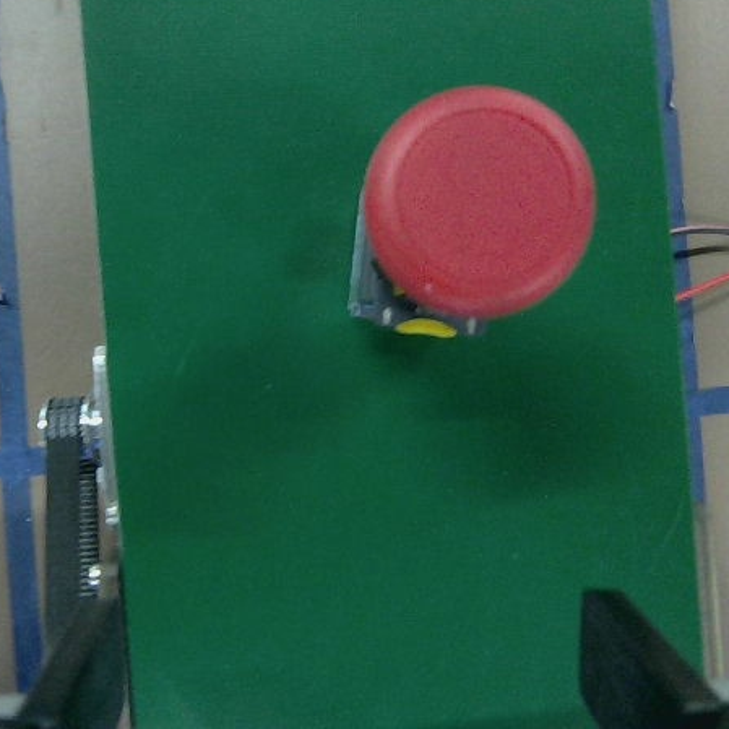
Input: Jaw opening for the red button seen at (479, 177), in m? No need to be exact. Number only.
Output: 0.04
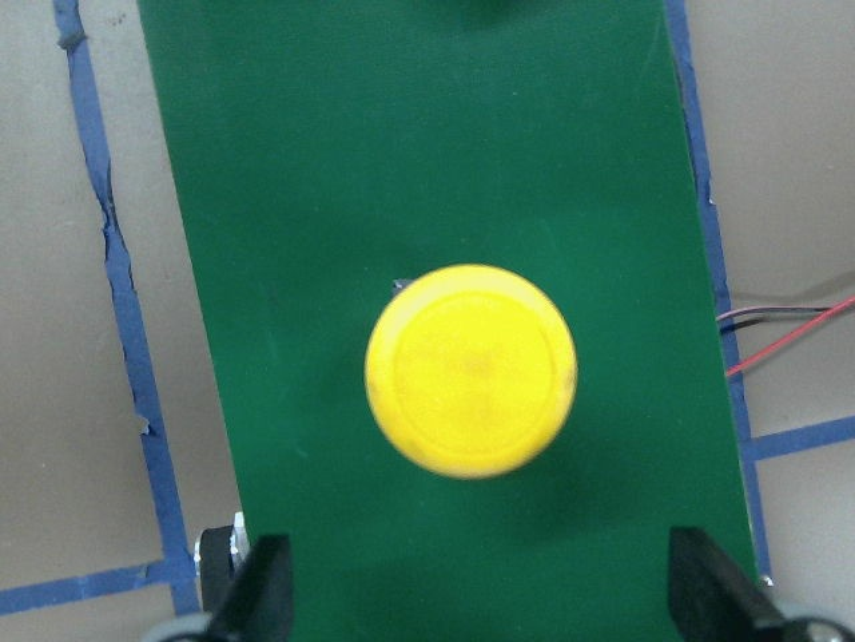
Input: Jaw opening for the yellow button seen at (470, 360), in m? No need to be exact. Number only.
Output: 0.05
